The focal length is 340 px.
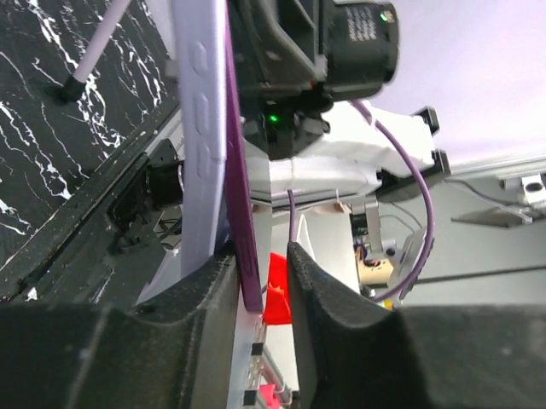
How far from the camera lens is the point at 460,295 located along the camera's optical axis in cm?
259.0

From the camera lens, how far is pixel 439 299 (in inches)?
102.10

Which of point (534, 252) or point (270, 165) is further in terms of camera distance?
point (534, 252)

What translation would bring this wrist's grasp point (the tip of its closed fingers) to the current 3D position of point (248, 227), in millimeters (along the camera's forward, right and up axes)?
(-28, -5, 11)

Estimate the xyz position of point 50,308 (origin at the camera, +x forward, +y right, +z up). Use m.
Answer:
(0.033, -0.022, -0.010)

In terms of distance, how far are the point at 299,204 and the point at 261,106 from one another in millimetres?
517

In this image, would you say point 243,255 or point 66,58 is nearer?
point 243,255

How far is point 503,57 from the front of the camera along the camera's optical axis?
580 millimetres

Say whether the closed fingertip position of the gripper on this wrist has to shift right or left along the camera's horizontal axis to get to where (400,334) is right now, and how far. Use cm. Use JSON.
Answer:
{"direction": "right", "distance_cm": 1.6}

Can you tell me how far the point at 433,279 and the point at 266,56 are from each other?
9.876ft

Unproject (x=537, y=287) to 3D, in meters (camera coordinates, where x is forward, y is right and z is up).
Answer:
(2.526, 2.076, -0.616)

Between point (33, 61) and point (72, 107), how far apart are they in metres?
0.054

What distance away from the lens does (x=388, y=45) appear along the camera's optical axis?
0.226 m

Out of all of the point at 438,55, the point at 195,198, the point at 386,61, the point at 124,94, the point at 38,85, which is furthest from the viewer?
the point at 438,55

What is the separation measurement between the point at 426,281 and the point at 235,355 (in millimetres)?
2493

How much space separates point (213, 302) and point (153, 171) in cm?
42.1

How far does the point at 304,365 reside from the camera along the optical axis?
82 mm

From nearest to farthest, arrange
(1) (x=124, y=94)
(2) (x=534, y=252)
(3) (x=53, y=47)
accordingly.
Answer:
(3) (x=53, y=47) < (1) (x=124, y=94) < (2) (x=534, y=252)

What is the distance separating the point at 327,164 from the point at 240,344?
1.473 feet

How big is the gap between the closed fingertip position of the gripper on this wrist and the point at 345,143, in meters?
0.225

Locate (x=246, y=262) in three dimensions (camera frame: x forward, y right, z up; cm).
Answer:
(12.8, -0.8, -2.1)

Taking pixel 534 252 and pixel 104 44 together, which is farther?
pixel 534 252

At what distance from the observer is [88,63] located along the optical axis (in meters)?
0.338

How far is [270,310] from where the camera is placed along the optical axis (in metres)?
0.829

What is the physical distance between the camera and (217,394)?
0.083 meters

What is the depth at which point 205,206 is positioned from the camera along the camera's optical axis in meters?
0.108

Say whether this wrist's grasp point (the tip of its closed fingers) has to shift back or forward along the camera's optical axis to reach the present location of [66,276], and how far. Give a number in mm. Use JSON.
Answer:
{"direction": "forward", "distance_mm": 181}
